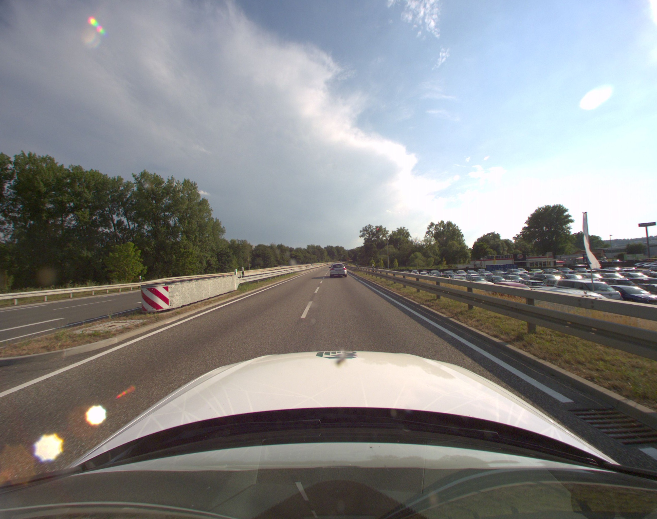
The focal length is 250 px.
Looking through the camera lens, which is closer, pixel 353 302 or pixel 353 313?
pixel 353 313

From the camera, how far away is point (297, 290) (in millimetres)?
15289

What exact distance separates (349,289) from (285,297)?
15.9 ft

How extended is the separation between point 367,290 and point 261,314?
8158 millimetres

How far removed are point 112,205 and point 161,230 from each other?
17.3m

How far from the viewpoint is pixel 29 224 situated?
2939 inches

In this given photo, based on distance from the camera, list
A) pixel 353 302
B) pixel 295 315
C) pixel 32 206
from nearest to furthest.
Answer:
pixel 295 315 → pixel 353 302 → pixel 32 206

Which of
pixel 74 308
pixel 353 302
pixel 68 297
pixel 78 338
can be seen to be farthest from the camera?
pixel 68 297

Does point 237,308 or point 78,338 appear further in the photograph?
point 237,308

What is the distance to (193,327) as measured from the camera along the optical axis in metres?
6.12

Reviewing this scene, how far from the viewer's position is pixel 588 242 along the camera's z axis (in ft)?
58.4

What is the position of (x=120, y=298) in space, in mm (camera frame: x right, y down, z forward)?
(-14236, 2694, 16487)

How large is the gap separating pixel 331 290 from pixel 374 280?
19.3 ft

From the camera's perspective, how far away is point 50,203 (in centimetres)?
6315

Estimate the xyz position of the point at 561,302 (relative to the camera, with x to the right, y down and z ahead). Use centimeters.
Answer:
(358, 69, 385)

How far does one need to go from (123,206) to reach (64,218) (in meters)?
14.8

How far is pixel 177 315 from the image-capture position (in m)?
7.20

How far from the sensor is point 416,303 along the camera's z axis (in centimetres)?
875

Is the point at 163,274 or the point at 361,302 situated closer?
the point at 361,302

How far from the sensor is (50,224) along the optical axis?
67543 millimetres

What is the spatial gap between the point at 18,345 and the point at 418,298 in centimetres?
1034

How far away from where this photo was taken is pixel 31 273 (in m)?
65.8

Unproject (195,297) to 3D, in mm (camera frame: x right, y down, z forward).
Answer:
(-5091, 1434, 9091)
